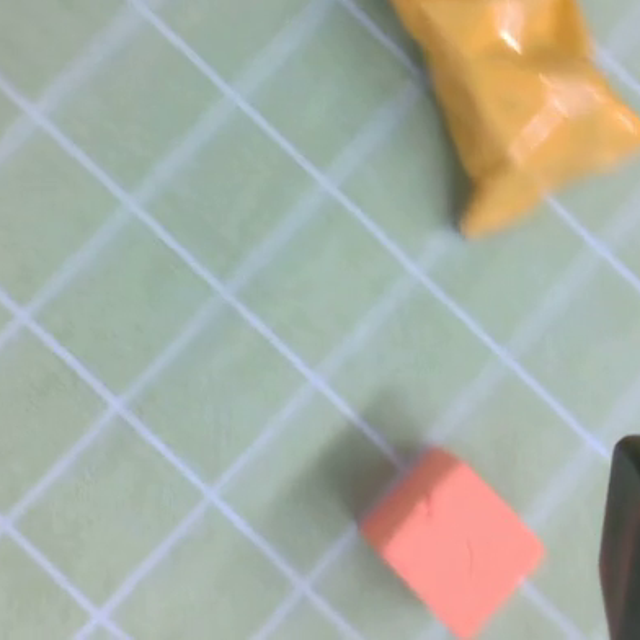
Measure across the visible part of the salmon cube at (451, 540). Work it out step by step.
Real size ≈ 4.5 cm
Edges: (397, 485), (508, 597)
Apparent size = √((508 - 397)² + (597 - 485)²) = 158 px
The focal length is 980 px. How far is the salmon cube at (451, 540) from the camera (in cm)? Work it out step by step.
Depth = focal length · real size / apparent size = 980 · 4.5 / 158 = 27.9 cm
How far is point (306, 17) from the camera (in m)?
0.315
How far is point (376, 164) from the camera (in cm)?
31.4
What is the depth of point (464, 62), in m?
0.286
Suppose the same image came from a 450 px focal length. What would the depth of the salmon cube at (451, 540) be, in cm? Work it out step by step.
Depth = focal length · real size / apparent size = 450 · 4.5 / 158 = 12.8 cm
